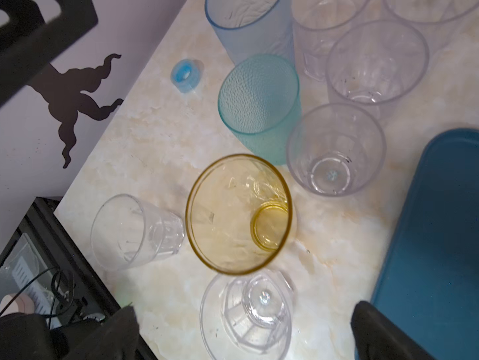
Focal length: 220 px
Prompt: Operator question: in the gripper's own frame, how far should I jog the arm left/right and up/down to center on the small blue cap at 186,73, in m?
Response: Left by 0.098 m and up by 0.079 m.

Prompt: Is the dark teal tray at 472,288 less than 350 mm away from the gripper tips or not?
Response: Yes.

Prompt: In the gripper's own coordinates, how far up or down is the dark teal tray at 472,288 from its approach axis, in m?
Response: Down by 0.084 m.

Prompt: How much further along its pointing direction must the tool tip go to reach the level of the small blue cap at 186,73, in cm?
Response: 37.8 cm.

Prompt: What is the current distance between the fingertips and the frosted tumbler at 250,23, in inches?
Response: 8.2 in.

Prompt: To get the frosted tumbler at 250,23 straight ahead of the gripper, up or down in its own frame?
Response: Up.

